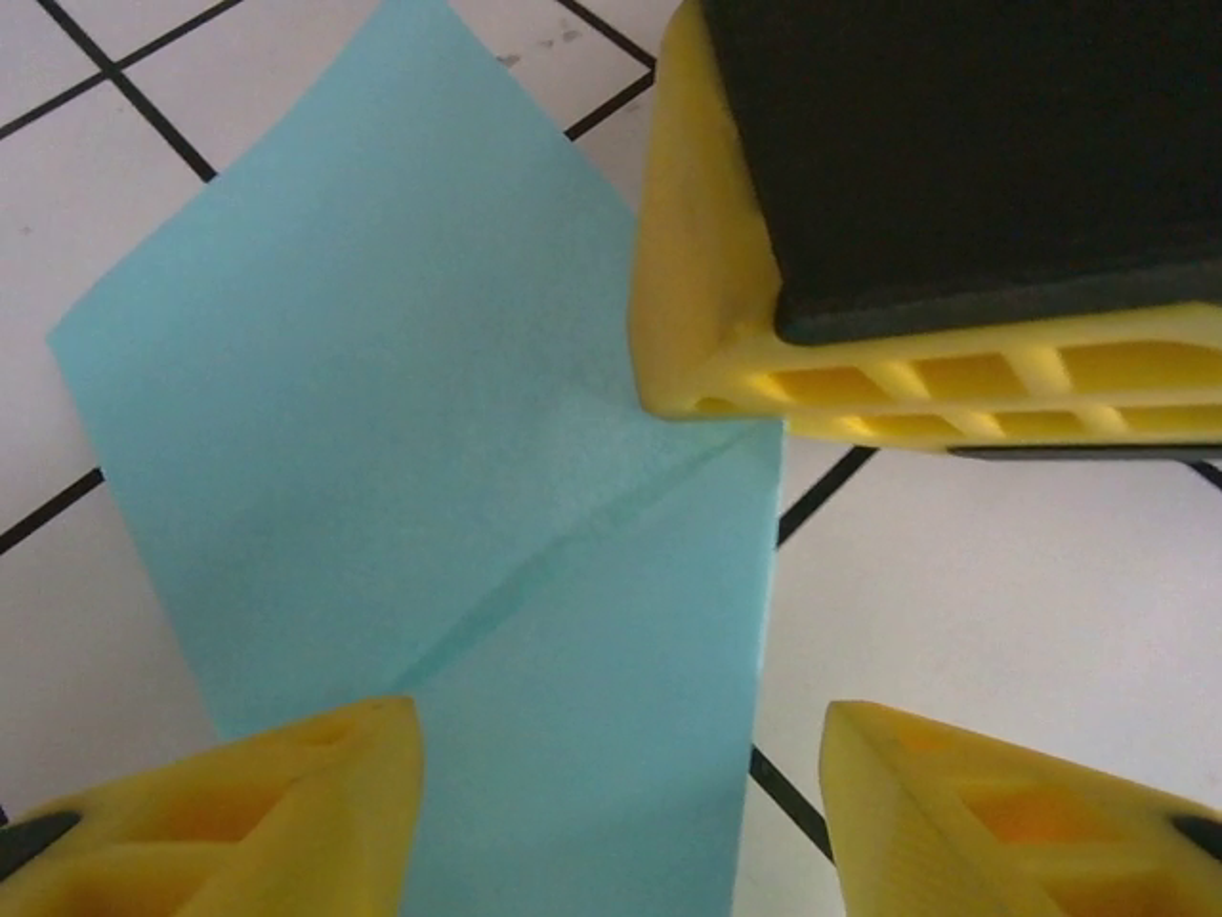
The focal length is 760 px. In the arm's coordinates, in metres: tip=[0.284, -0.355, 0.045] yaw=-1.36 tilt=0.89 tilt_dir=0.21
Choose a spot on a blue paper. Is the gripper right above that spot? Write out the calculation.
Blue paper: pixel (392, 476)
Where the gripper would land: (618, 755)
Error right in the picture ≈ -0.043 m
Error up in the picture ≈ 0.050 m
Picture right, in the arm's axes = (cos(yaw), sin(yaw)) = (cos(-1.36), sin(-1.36)) = (0.209, -0.978)
Picture up, in the arm's axes = (-sin(yaw), cos(yaw)) = (0.978, 0.209)
Move = error right × picture right + error up × picture up = -0.043 × (0.209, -0.978) + 0.050 × (0.978, 0.209) = (0.040, 0.053) m
Target = tip + move = (0.284, -0.355) + (0.040, 0.053) = (0.324, -0.302) m
Distance to move = √(0.040² + 0.053²) = 0.066 m
Lined up (within 0.02 m)? 0.066 ≥ 0.02, so no
